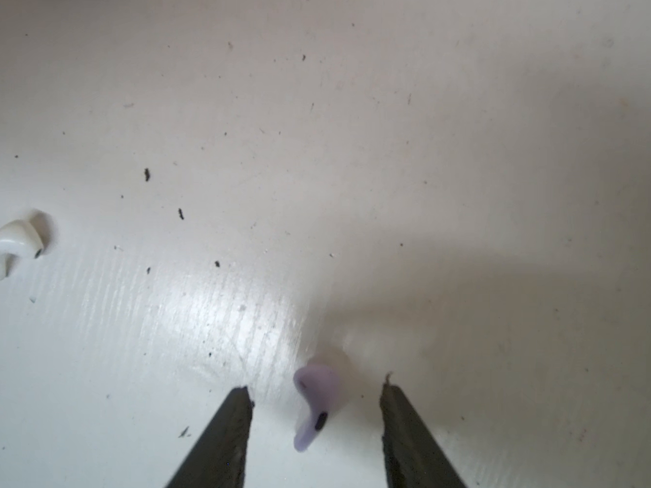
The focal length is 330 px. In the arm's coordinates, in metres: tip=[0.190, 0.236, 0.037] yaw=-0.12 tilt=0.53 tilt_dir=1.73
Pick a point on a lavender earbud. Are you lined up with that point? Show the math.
Lavender earbud: at (317, 380)
Spot straight below the gripper: (319, 377)
Offset right in the image ≈ -0.001 m
Offset up in the image ≈ -0.002 m
Image right, in the arm's axes = (cos(yaw), sin(yaw)) = (cos(-0.12), sin(-0.12)) = (0.993, -0.120)
Image up, in the arm's axes = (-sin(yaw), cos(yaw)) = (0.120, 0.993)
Move = offset right × image right + offset up × image up = -0.001 × (0.993, -0.120) + (-0.002) × (0.120, 0.993) = (-0.001, -0.002) m
Target = tip + move = (0.190, 0.236) + (-0.001, -0.002) = (0.189, 0.234) m
Distance to move = √((-0.001)² + (-0.002)²) = 0.002 m
Lined up (within 0.02 m)? 0.002 < 0.02, so yes
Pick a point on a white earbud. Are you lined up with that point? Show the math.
White earbud: at (15, 241)
Spot straight below the gripper: (319, 377)
Offset right in the image ≈ -0.123 m
Offset up in the image ≈ 0.044 m
Image right, in the arm's axes = (cos(yaw), sin(yaw)) = (cos(-0.12), sin(-0.12)) = (0.993, -0.120)
Image up, in the arm's axes = (-sin(yaw), cos(yaw)) = (0.120, 0.993)
Move = offset right × image right + offset up × image up = -0.123 × (0.993, -0.120) + 0.044 × (0.120, 0.993) = (-0.117, 0.058) m
Target = tip + move = (0.190, 0.236) + (-0.117, 0.058) = (0.073, 0.294) m
Distance to move = √((-0.117)² + 0.058²) = 0.131 m
Lined up (within 0.02 m)? 0.131 ≥ 0.02, so no
